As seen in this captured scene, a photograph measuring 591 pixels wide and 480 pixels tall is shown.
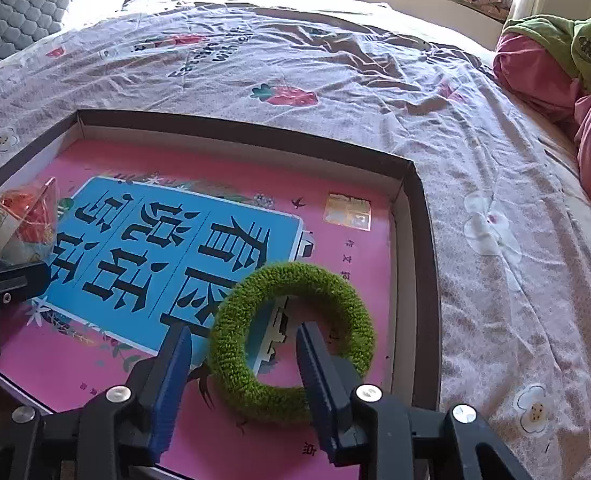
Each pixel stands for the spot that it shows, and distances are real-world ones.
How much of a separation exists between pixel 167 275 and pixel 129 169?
117mm

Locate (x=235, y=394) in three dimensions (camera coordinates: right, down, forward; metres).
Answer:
(-0.021, 0.059, 0.114)

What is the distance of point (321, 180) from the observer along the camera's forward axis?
0.794 feet

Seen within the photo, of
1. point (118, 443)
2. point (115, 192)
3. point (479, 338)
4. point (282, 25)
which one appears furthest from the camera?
point (282, 25)

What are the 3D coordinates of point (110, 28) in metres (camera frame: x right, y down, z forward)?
(-0.368, -0.457, 0.503)

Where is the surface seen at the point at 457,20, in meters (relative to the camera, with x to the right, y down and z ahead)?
(1.384, -1.750, 1.978)

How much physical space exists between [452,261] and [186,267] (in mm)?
172

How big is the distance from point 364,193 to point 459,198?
97 millimetres

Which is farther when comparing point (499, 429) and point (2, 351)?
point (499, 429)

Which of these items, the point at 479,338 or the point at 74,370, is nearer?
the point at 74,370

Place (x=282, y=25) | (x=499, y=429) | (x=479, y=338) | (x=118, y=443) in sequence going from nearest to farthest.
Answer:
(x=118, y=443), (x=499, y=429), (x=479, y=338), (x=282, y=25)

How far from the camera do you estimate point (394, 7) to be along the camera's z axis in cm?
201.5

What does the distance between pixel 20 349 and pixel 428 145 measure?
15.01 inches

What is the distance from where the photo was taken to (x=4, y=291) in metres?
0.099

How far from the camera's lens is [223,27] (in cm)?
52.0

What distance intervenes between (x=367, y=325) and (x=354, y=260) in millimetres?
59

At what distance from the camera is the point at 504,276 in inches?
7.74

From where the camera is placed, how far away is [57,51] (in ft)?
1.367

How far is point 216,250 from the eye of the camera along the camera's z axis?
0.606 feet

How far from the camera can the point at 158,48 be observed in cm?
42.2

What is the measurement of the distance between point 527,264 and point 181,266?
26.8 cm

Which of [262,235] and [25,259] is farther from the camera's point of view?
[262,235]

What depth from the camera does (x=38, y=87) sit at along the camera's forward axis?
1.031 ft
